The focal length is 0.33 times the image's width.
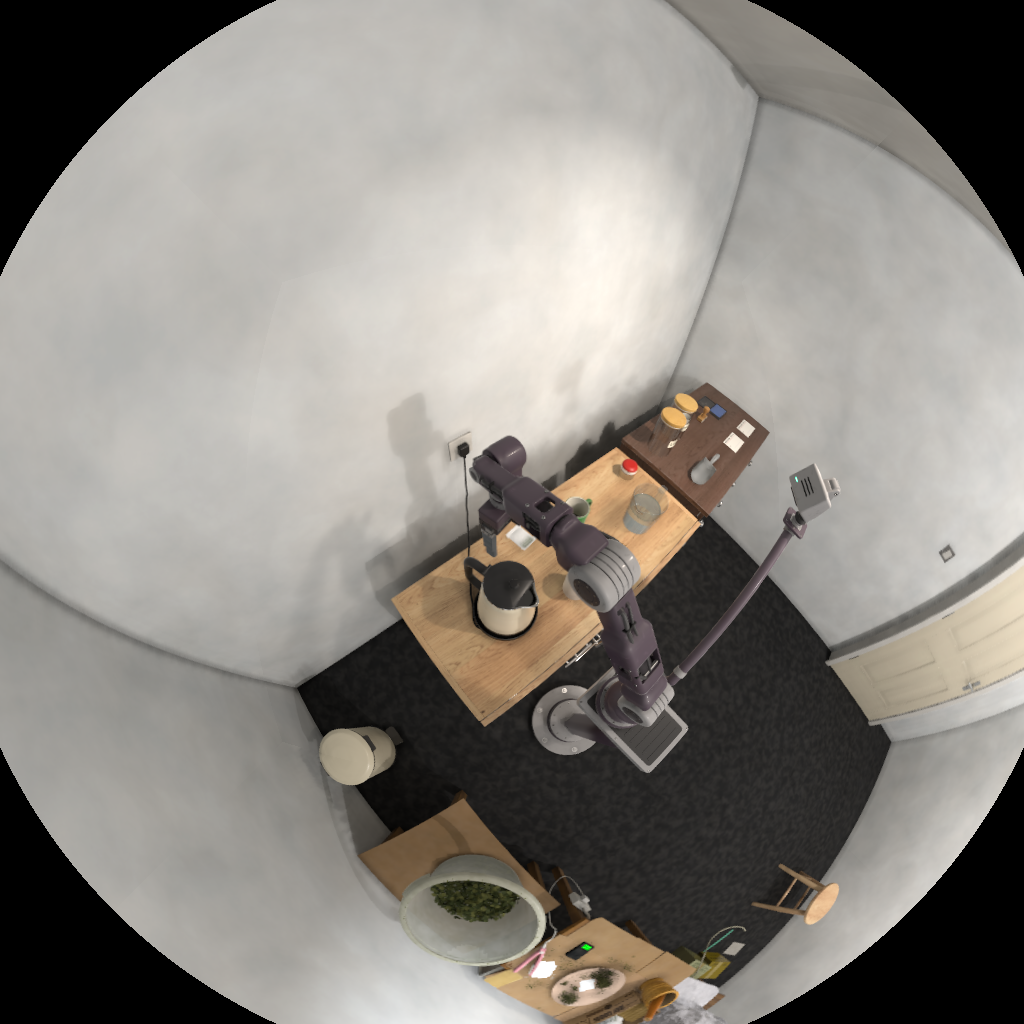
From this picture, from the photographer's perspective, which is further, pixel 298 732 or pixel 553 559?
pixel 298 732

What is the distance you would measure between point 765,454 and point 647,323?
1048 millimetres

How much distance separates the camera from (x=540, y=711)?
4.678 ft

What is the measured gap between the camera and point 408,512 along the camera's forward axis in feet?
3.642

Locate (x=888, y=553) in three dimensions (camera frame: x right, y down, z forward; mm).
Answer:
(2075, 229, 1024)

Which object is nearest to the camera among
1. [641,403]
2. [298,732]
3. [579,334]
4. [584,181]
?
[584,181]

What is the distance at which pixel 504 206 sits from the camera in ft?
1.707

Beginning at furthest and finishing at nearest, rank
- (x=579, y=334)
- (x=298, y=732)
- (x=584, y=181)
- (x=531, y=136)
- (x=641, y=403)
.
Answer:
(x=641, y=403) > (x=298, y=732) > (x=579, y=334) > (x=584, y=181) > (x=531, y=136)

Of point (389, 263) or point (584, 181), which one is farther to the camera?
point (584, 181)

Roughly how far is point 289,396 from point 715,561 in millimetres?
2337

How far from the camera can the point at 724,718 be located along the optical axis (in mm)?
1410

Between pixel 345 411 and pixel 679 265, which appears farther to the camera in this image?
pixel 679 265

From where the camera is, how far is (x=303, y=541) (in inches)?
33.38

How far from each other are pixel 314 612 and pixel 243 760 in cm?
65.0

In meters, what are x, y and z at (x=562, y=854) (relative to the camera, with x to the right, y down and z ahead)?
(0.247, 1.673, 1.041)

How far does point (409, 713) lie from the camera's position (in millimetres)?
1427

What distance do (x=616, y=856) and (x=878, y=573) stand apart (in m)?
2.109

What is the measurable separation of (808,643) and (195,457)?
312.1cm

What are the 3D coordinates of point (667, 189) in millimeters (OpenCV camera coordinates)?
(513, -1065, 672)

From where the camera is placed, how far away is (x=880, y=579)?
1104mm

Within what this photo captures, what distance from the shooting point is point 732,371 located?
1470mm

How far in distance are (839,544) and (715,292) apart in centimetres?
157.7

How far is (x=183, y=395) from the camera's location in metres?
0.374
